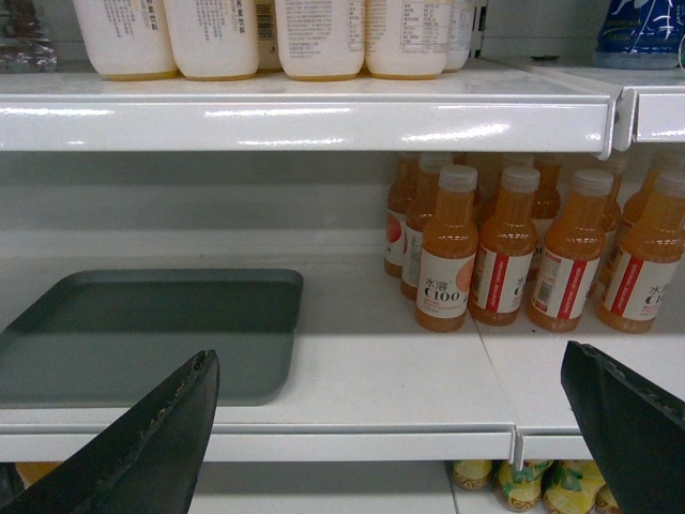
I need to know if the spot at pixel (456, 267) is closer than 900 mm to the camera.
yes
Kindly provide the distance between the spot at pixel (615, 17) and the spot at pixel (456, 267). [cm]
roughly 28.2 cm
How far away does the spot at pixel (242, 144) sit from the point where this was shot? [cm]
Around 26.0 cm.
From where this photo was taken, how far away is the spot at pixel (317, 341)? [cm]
Its depth is about 50.4 cm.
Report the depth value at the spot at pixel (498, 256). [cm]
I'd estimate 49.4 cm.
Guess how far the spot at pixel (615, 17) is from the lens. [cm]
It's 40.8 cm away.
